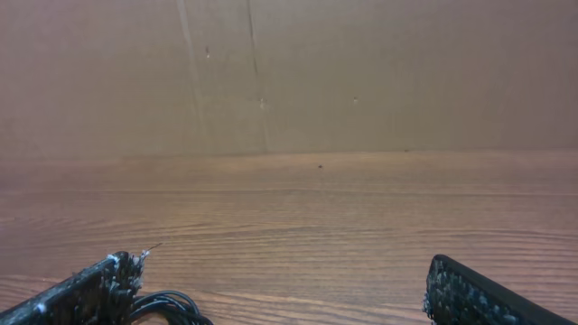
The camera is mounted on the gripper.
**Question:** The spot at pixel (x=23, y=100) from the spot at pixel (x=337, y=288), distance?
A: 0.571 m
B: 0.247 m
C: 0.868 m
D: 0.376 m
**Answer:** C: 0.868 m

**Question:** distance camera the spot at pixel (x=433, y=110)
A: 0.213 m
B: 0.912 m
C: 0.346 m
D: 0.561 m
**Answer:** D: 0.561 m

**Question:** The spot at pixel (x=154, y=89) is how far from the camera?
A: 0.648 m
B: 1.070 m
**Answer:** A: 0.648 m

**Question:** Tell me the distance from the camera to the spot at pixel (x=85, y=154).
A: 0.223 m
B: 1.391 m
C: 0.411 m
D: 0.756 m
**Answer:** D: 0.756 m

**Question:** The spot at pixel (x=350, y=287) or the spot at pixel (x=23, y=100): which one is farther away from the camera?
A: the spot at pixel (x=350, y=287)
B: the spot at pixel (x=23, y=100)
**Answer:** B: the spot at pixel (x=23, y=100)

